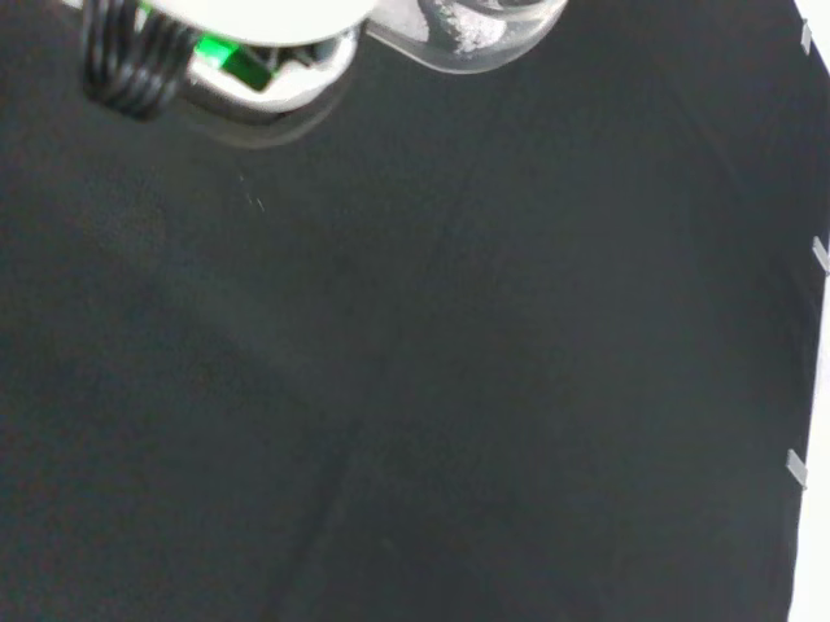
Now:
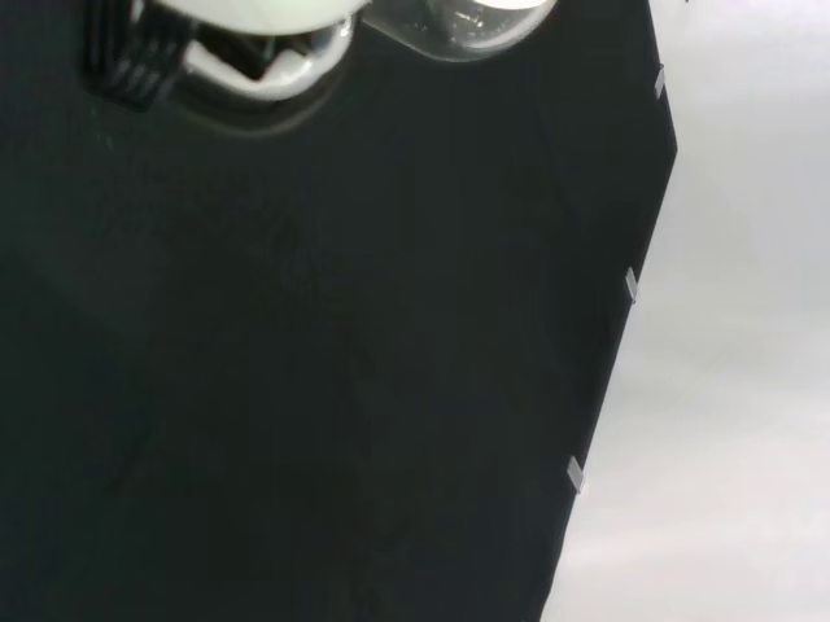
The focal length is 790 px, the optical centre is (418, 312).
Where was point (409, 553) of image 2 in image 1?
[624, 570]
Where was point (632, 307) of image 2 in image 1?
[826, 280]
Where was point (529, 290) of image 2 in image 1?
[703, 279]
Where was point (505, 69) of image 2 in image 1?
[630, 58]
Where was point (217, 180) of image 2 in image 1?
[362, 221]
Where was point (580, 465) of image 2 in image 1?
[801, 459]
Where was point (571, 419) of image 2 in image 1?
[780, 409]
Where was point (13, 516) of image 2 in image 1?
[230, 562]
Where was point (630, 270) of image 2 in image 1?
[817, 239]
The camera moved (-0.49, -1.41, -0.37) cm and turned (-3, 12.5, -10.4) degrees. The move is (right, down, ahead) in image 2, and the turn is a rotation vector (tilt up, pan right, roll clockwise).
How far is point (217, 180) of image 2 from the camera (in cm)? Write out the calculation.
Same point in image 1: (362, 221)
Lens distortion: small
With the camera's turn undone = (362, 221) rotated by (3, -12.5, 10.4) degrees = (205, 149)
Shift in y = 149 − 180 = -31 px
Pixels from centre = 149 − 312 = -163 px
Depth = (focal length × move down − pixels from centre × move ahead) / shift = (790 × (-1.41) − (-163) × (-0.37)) / (-31) = (-1113.9 − 60.31) / (-31) = -1174.21 / (-31) = 37.9 cm
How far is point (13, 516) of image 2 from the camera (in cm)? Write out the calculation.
Same point in image 1: (230, 562)
Lens distortion: small
With the camera's turn undone = (230, 562) rotated by (3, -12.5, 10.4) degrees = (-3, 480)
Shift in y = 480 − 516 = -36 px
Pixels from centre = 480 − 312 = 168 px
Depth = (focal length × move down − pixels from centre × move ahead) / shift = (790 × (-1.41) − 168 × (-0.37)) / (-36) = (-1113.9 − (-62.16)) / (-36) = -1051.74 / (-36) = 29.2 cm
